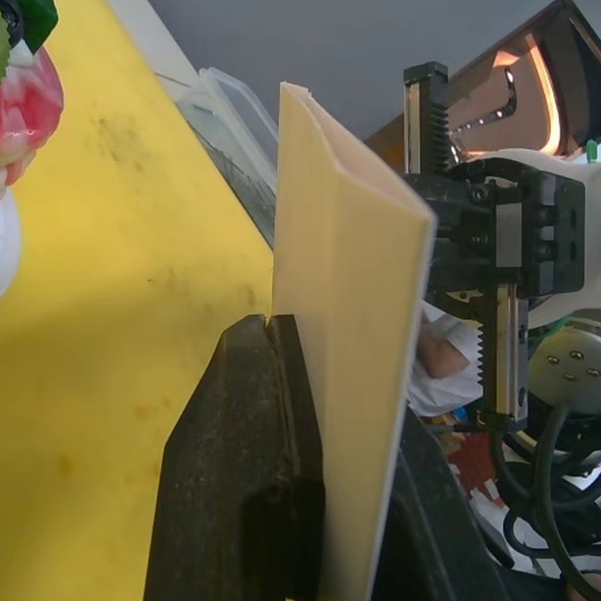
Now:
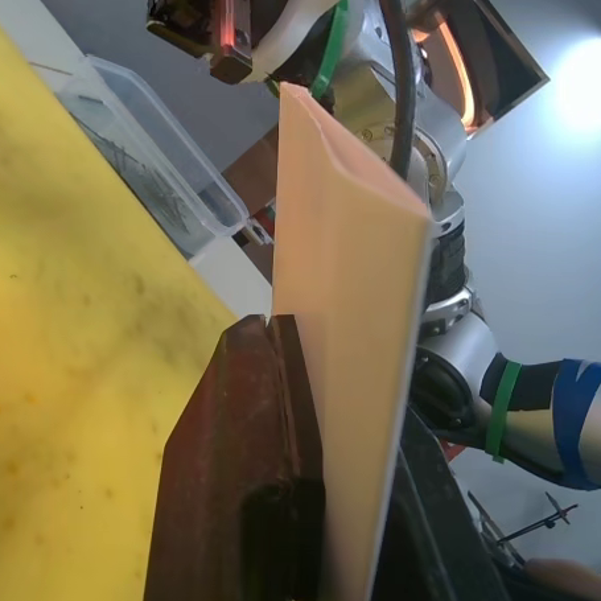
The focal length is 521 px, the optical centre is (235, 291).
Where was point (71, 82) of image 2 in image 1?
[189, 93]
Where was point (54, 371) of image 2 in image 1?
[186, 378]
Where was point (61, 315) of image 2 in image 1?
[189, 322]
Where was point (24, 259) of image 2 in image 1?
[157, 264]
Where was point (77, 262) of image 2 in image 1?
[199, 270]
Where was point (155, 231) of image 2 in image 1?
[259, 244]
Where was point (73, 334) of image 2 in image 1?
[199, 343]
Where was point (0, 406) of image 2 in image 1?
[146, 408]
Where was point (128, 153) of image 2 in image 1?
[238, 165]
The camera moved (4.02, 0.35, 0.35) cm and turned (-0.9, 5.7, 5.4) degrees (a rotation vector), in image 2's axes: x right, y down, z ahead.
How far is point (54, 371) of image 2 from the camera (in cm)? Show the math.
Same point in image 1: (186, 378)
Lens distortion: small
With the camera's turn undone = (186, 378) rotated by (0.9, -5.7, -5.4) degrees = (141, 377)
Parallax in x = 141 - 54 = 87 px
Pixels from centre = 141 - 235 = -94 px
Depth = (focal length * move right - pixels from centre * move ahead) / parallax = (521 * 4.02 - (-94) * 0.35) / 87 = (2094.42 - (-32.9)) / 87 = 2127.32 / 87 = 24.5 cm
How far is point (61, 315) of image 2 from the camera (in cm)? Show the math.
Same point in image 1: (189, 322)
Lens distortion: small
With the camera's turn undone = (189, 322) rotated by (0.9, -5.7, -5.4) degrees = (139, 321)
Parallax in x = 139 - 61 = 78 px
Pixels from centre = 139 - 235 = -96 px
Depth = (focal length * move right - pixels from centre * move ahead) / parallax = (521 * 4.02 - (-96) * 0.35) / 78 = (2094.42 - (-33.6)) / 78 = 2128.02 / 78 = 27.3 cm
